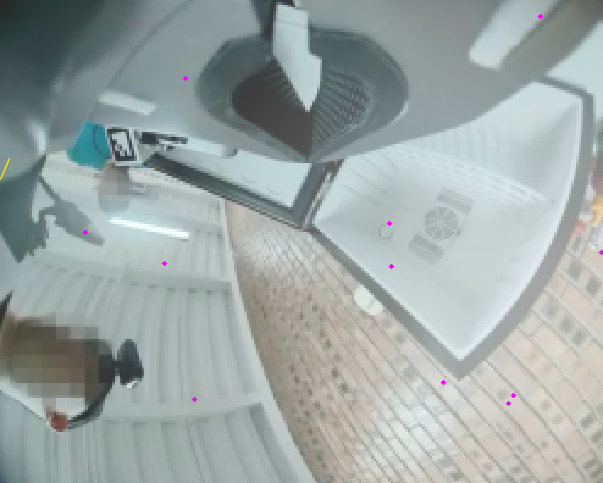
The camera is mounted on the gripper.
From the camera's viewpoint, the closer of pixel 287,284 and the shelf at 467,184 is the shelf at 467,184.
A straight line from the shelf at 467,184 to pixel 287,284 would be 1.03 m long.
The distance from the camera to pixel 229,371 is 1.35 m.
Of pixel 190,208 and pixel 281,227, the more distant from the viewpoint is pixel 190,208.
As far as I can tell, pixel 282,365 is 0.96 m from the camera.
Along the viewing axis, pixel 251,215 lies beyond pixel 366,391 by 1.50 m.
